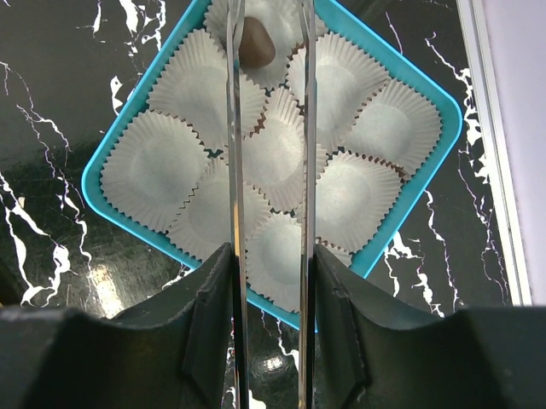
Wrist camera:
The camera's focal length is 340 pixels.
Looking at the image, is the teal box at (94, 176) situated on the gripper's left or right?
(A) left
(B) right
A
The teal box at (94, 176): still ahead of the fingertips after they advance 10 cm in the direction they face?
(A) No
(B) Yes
A
